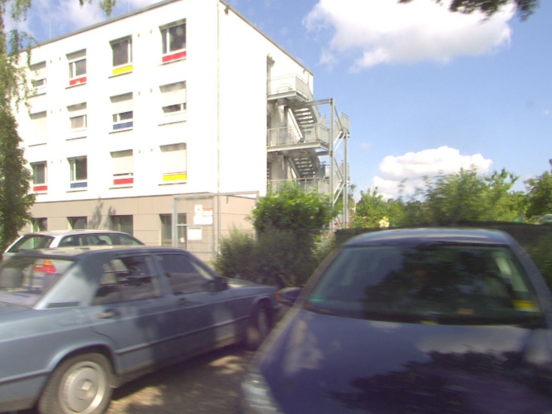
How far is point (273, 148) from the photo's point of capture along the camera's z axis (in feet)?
84.3

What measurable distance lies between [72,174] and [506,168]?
2737 centimetres

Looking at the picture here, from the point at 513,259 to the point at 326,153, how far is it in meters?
23.0

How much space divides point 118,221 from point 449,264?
2104 cm

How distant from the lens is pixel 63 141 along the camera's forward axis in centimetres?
2514

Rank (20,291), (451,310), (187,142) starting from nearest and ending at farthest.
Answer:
(451,310) < (20,291) < (187,142)

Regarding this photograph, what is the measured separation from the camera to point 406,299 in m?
4.01

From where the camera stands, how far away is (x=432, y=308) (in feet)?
15.0

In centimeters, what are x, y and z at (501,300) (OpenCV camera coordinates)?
(172, 70, 355)

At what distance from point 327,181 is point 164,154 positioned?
404 inches

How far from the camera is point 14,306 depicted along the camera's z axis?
3.17m

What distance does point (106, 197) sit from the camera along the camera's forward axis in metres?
23.4

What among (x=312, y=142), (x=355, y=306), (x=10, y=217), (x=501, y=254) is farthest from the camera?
(x=312, y=142)

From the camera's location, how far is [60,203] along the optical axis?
986 inches

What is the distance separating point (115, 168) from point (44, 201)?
230 inches

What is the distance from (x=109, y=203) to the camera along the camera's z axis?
2328 cm

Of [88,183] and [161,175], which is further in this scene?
[88,183]

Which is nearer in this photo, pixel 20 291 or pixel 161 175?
pixel 20 291

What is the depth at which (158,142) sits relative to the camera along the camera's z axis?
2196 cm

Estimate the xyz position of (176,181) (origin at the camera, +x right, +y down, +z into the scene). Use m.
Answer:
(-4.87, -1.21, 21.65)

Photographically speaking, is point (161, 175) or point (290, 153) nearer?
point (161, 175)

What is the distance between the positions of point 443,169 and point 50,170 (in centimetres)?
2328

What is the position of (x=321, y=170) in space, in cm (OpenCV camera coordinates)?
(272, -212, 2775)
